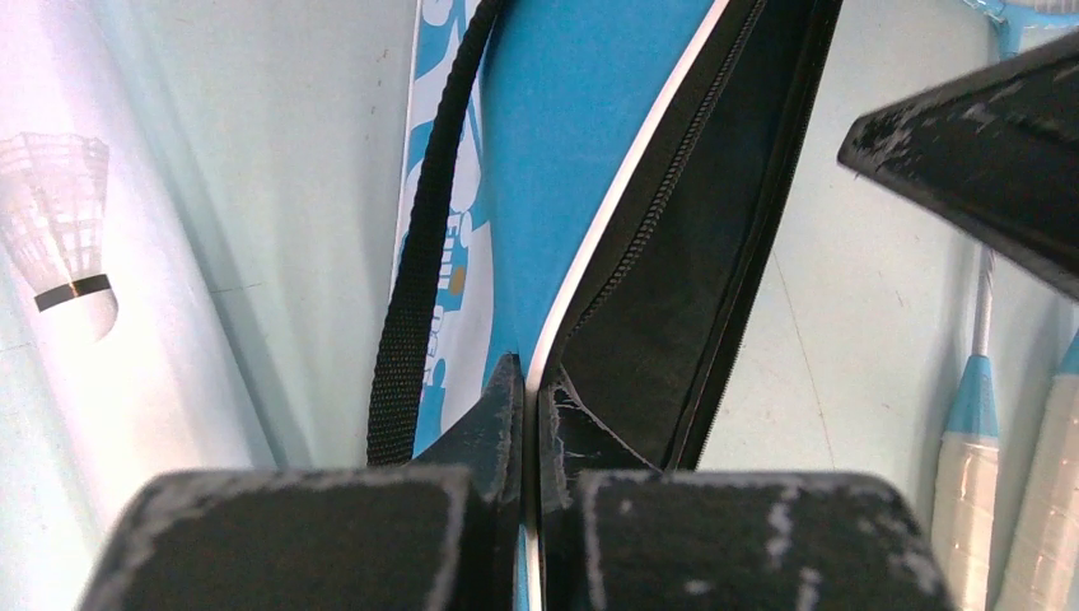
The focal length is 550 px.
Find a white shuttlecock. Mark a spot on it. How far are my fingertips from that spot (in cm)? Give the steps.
Where the fingertips would meet: pixel (534, 372), depth ≈ 14.9 cm
White shuttlecock: pixel (54, 164), depth ≈ 20.6 cm
Ahead = object depth - fingertip depth = 20.6 - 14.9 = 5.7 cm
Right of the fingertips ≈ -18.4 cm
Down from the fingertips ≈ -7.2 cm
Distance = √(ahead² + right² + down²) = √(5.7² + (-18.4)² + (-7.2)²) = 20.6 cm
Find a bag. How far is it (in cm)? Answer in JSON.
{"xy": [641, 98], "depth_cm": 12.1}
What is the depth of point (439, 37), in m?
0.27
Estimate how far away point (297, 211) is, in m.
0.28
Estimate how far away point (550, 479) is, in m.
0.07
